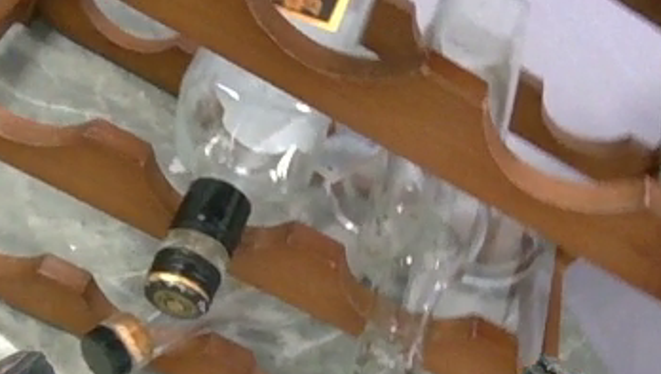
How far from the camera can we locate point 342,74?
0.292m

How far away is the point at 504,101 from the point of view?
44.8cm

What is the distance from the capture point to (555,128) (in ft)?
1.793

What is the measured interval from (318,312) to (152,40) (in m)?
0.277

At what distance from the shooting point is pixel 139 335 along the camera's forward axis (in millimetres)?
400

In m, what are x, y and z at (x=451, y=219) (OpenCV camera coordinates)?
(0.056, 0.016, 0.387)

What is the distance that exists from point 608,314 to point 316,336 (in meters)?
0.250

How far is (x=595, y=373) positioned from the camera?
2.046 ft

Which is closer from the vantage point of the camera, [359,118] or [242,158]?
[359,118]

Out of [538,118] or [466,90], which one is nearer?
[466,90]

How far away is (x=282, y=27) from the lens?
0.955ft

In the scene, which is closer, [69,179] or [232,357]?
[69,179]

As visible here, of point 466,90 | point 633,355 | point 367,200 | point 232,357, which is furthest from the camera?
point 633,355

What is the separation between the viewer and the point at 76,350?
443mm

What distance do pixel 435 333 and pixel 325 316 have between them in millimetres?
52

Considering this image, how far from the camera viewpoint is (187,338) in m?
0.435

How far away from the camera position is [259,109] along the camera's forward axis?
0.362m

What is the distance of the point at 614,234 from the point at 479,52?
0.186 metres

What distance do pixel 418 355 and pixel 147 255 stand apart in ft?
0.693

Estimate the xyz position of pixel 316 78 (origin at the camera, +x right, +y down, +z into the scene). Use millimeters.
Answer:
(-5, -37, 293)

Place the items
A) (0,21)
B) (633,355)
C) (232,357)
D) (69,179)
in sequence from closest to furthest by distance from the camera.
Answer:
(69,179) → (232,357) → (0,21) → (633,355)

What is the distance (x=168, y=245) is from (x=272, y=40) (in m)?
0.095

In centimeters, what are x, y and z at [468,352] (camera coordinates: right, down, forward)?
(6.5, 7.8, 38.3)
